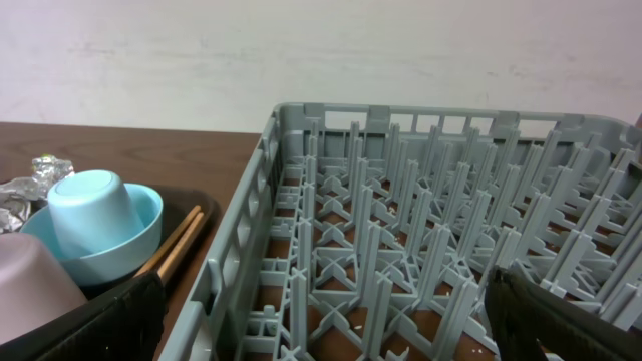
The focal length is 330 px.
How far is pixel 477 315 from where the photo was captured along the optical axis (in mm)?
275

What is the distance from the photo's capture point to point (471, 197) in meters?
0.416

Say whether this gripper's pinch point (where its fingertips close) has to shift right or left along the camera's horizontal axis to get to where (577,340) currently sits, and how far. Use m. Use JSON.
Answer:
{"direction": "right", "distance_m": 0.049}

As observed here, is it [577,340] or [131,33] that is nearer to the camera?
[577,340]

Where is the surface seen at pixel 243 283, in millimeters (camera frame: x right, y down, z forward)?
(-58, 80, 251)

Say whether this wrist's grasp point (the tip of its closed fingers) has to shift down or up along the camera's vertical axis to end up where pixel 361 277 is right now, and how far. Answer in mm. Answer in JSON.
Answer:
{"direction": "down", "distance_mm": 49}

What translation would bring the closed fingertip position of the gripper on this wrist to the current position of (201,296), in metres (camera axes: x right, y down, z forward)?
(-0.067, 0.032, 0.091)

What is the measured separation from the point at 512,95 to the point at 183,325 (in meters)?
0.603

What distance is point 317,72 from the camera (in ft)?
1.831

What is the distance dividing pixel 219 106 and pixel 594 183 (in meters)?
0.601

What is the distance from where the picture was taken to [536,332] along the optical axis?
6.9 centimetres

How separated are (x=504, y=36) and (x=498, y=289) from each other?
1.820 feet

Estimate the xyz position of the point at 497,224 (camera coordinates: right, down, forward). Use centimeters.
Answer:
(20.7, 5.2, 37.3)

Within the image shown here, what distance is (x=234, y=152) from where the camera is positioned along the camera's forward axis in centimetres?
55.0

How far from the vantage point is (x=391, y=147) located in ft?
1.559

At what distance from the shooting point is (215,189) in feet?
1.483

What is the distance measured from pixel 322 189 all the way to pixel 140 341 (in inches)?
14.05

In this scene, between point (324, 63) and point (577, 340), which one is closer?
point (577, 340)

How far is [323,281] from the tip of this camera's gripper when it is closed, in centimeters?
21.5

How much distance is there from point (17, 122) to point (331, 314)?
74.1 cm

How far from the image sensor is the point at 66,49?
563mm

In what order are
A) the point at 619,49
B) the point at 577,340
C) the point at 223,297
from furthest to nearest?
the point at 619,49 > the point at 223,297 > the point at 577,340

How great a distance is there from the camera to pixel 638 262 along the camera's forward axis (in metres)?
0.281

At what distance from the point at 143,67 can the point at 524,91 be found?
0.662m

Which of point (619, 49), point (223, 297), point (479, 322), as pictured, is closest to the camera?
point (223, 297)

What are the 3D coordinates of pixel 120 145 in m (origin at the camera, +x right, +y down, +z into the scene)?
(-0.341, -0.058, 0.560)

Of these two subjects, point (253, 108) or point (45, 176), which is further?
point (253, 108)
